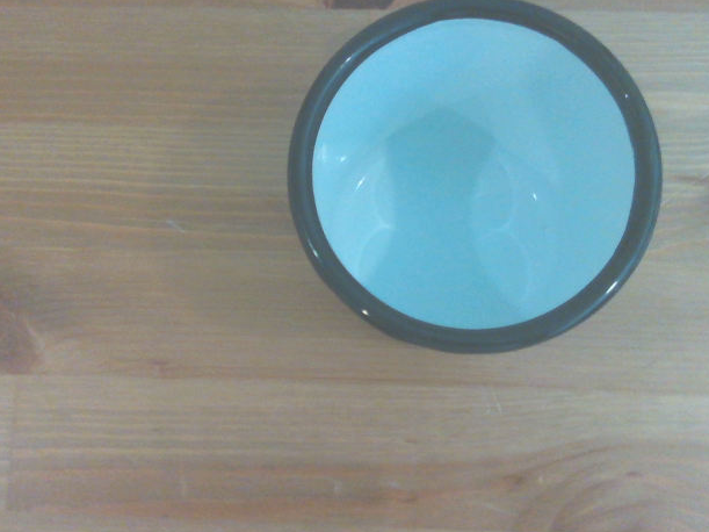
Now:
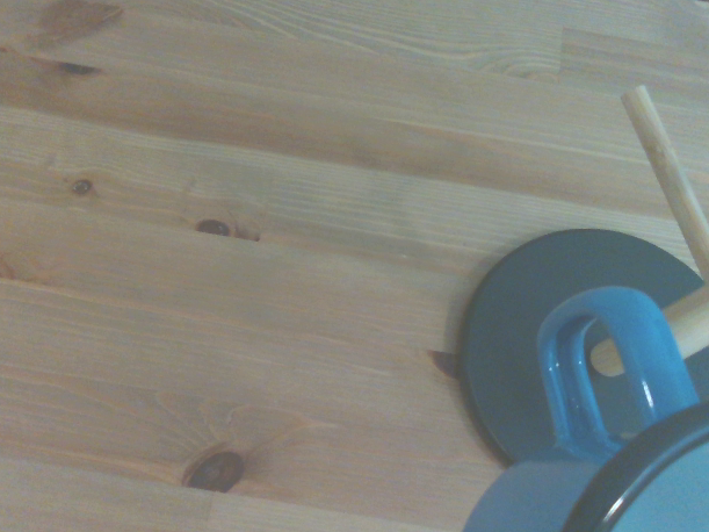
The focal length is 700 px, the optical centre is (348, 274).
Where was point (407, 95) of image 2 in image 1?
out of view
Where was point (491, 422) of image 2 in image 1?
out of view
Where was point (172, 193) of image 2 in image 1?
out of view
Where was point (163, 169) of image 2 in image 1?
out of view
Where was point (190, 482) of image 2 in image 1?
[339, 0]
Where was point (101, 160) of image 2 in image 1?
out of view
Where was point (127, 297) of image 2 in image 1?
out of view
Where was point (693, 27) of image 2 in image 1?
out of view
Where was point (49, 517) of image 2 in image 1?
[163, 66]
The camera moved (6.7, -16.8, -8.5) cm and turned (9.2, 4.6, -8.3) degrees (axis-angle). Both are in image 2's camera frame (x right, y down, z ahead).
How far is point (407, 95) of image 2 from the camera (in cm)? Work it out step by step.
Match in image 1: out of view, so can't triangulate
Depth by eye: about 44.0 cm
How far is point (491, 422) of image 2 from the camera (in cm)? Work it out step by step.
Match in image 1: out of view, so can't triangulate
Depth by eye: about 36.7 cm
